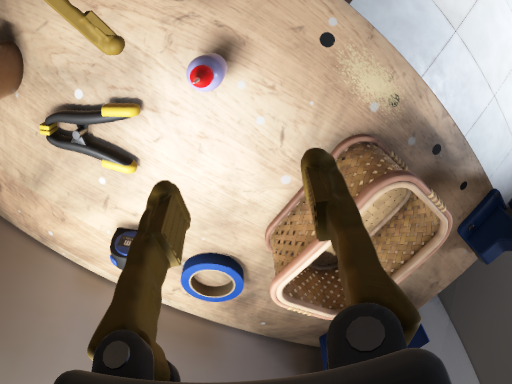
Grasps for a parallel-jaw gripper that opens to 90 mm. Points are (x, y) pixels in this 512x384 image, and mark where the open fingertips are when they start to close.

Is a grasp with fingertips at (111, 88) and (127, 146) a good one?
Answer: No

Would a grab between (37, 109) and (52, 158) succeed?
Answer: No

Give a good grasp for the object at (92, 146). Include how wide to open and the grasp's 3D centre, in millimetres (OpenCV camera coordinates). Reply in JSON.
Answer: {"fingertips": [[88, 100], [99, 162]], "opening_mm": 89, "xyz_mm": [-218, -80, 302]}

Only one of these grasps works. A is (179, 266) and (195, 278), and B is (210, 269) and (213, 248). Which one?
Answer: B

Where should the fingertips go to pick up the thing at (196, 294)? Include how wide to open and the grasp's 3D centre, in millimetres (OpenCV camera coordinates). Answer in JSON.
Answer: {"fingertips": [[176, 271], [199, 274]], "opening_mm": 42, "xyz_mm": [-123, 145, 450]}

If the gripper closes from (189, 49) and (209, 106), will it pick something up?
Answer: Yes

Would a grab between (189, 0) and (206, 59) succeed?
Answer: No

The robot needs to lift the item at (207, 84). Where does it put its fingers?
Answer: [[188, 62], [213, 91]]

